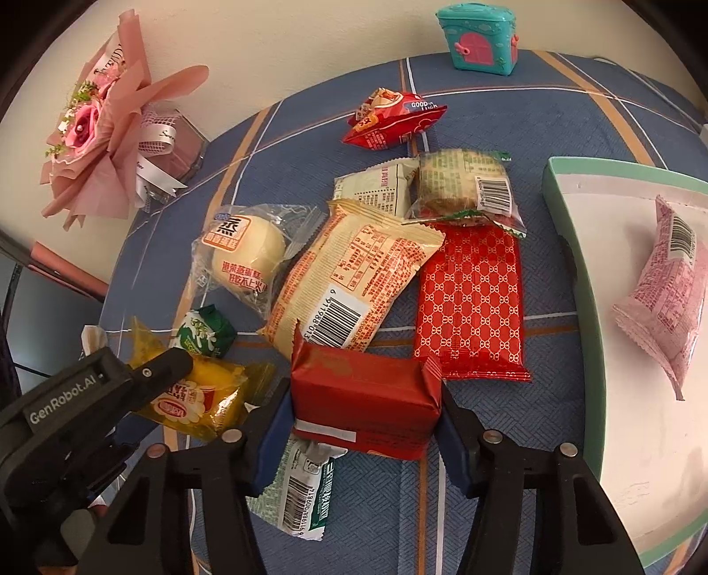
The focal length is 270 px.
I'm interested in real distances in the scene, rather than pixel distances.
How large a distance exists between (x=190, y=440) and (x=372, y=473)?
0.159m

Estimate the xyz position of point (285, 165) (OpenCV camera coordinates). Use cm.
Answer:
(-7.3, -14.6, 23.5)

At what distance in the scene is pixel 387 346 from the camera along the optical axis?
0.472ft

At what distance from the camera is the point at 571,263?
10.6 centimetres

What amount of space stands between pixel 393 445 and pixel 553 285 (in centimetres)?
11.4

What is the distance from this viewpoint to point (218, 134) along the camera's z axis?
1.234ft

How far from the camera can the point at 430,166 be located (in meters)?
0.132

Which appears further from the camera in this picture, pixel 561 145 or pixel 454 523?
pixel 561 145

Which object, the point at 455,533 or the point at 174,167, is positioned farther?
the point at 174,167

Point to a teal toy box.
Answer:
(479, 37)

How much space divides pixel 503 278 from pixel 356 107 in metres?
0.240

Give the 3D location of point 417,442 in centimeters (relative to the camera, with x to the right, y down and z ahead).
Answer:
(2.4, 5.3, 9.9)

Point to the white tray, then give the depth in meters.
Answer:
(575, 245), 0.095 meters

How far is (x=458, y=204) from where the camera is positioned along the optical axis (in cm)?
11.8

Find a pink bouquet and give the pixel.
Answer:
[105,124]

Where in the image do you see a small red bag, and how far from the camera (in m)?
(393, 119), 0.145 m

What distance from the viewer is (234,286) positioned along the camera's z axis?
0.508 feet

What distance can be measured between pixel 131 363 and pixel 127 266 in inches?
15.74

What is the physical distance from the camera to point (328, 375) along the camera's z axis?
0.099 metres

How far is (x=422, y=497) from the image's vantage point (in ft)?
0.364

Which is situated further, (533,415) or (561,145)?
(561,145)

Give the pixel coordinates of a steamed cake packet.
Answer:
(243, 252)

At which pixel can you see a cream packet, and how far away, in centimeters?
[354, 283], 12.5 centimeters
